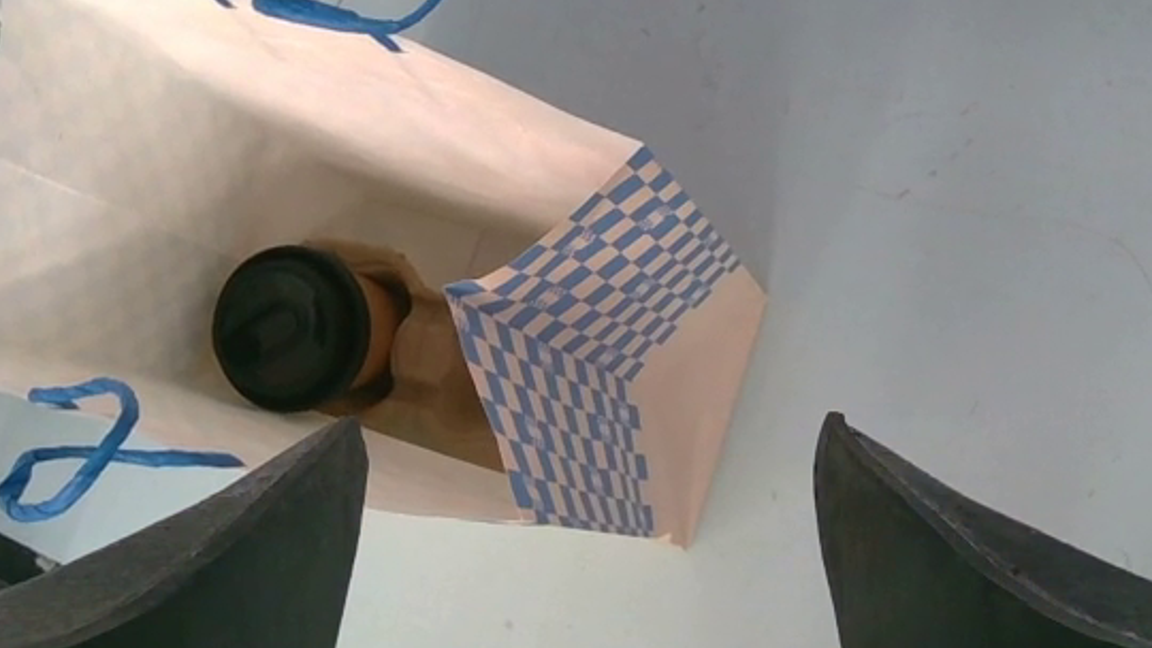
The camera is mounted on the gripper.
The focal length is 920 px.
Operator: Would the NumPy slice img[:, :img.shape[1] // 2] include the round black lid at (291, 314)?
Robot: Yes.
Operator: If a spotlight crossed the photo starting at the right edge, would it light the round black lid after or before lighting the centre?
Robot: After.
